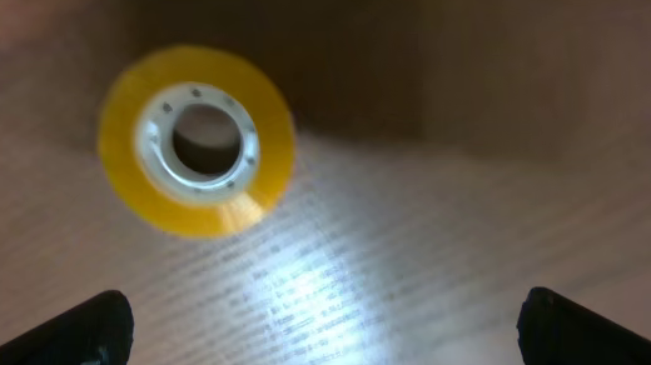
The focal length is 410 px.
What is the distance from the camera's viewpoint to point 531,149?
0.452 feet

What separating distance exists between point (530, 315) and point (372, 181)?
0.06 m

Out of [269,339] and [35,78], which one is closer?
[35,78]

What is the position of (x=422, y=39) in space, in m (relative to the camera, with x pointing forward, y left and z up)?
(0.127, -0.030, 0.045)

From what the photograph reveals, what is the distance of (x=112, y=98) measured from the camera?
112 mm

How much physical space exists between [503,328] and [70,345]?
0.14m

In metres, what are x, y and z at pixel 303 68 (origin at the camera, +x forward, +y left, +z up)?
(0.128, 0.007, 0.036)

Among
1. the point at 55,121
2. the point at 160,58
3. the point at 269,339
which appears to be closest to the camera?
the point at 160,58

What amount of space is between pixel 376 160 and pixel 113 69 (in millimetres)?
90

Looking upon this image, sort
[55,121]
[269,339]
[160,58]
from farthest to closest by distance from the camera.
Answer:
1. [269,339]
2. [55,121]
3. [160,58]

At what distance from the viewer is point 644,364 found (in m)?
0.06

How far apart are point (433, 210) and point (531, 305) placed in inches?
2.19

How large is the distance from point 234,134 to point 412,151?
0.195 feet

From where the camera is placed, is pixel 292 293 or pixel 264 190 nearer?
pixel 264 190

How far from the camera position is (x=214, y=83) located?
0.362 ft

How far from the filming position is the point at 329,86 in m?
0.13

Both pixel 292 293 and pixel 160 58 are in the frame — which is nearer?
pixel 160 58

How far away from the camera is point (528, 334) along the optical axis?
0.298 ft

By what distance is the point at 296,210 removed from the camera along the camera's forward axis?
0.14m

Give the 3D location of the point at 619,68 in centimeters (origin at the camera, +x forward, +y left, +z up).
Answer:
(13.1, -9.5, 3.7)

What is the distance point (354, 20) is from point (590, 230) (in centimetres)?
11.2

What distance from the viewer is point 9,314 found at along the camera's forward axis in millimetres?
149

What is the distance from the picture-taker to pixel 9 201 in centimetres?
13.7
